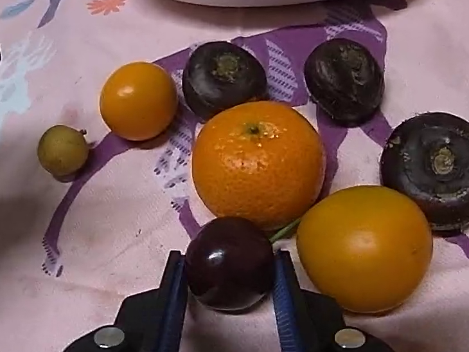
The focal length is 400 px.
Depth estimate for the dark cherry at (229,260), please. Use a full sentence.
Looking through the camera, the dark cherry at (229,260) is about 110 millimeters away.
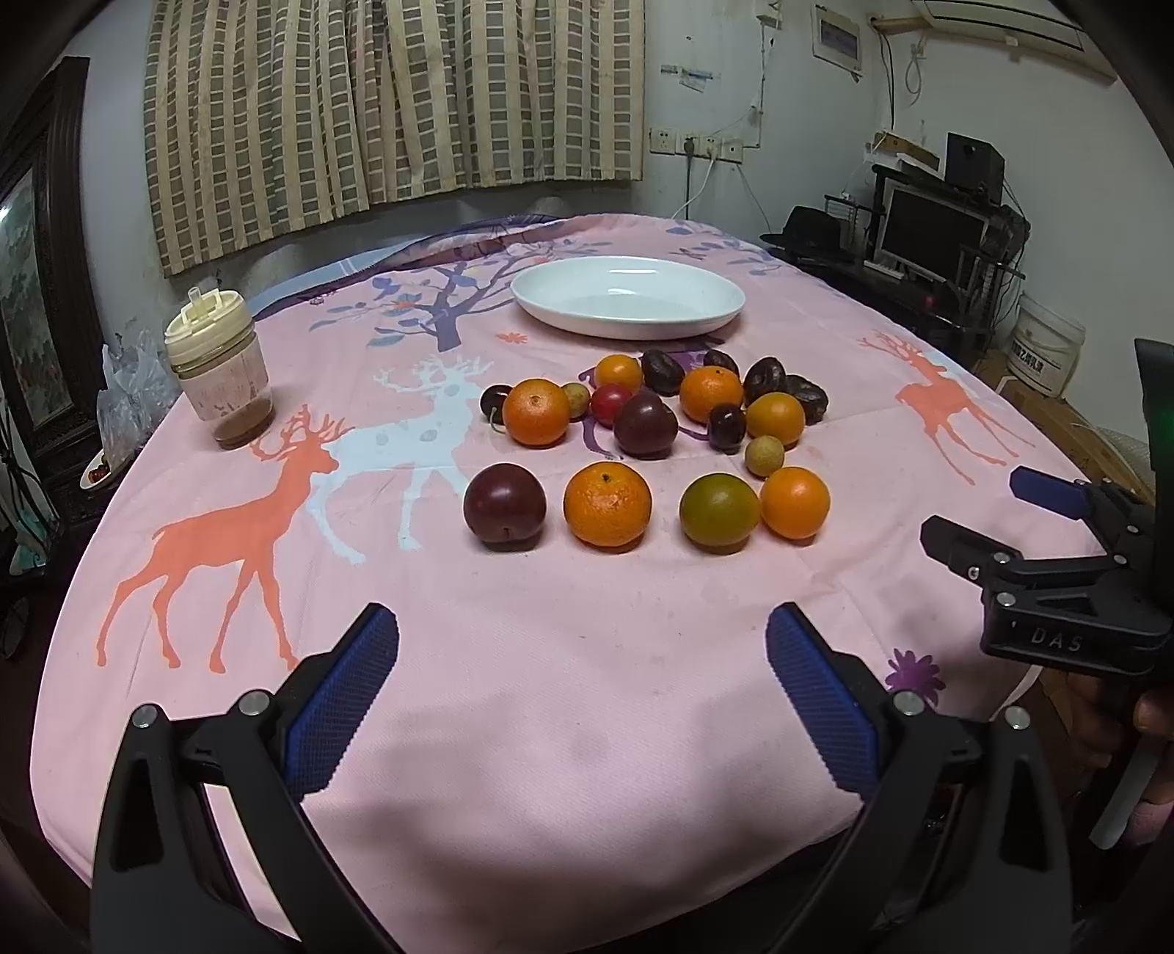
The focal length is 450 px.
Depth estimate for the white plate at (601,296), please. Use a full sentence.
Looking through the camera, the white plate at (601,296) is about 509 millimeters away.
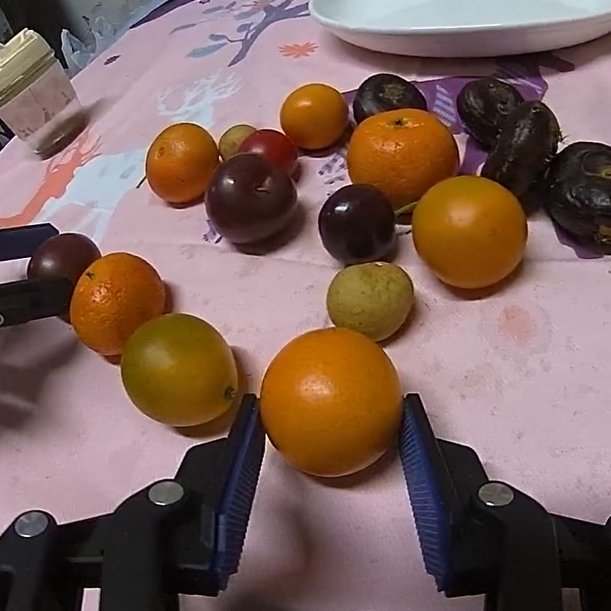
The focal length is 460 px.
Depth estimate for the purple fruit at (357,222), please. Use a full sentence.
Looking through the camera, the purple fruit at (357,222) is about 157 millimeters away.
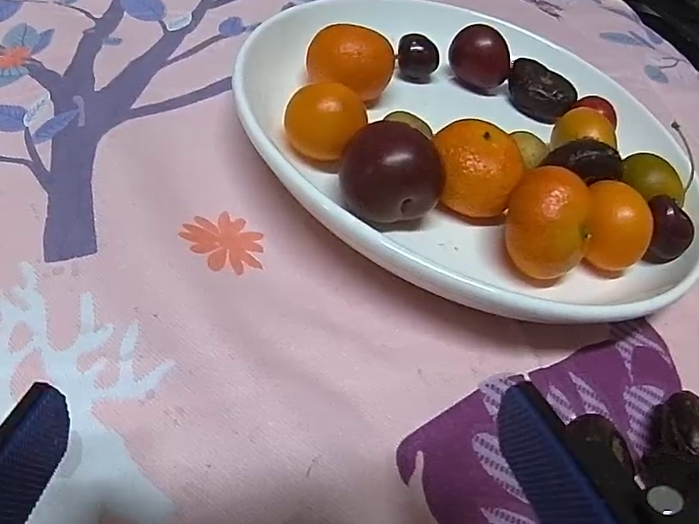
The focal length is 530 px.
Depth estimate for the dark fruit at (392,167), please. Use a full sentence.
Looking through the camera, the dark fruit at (392,167) is about 189 millimeters away.
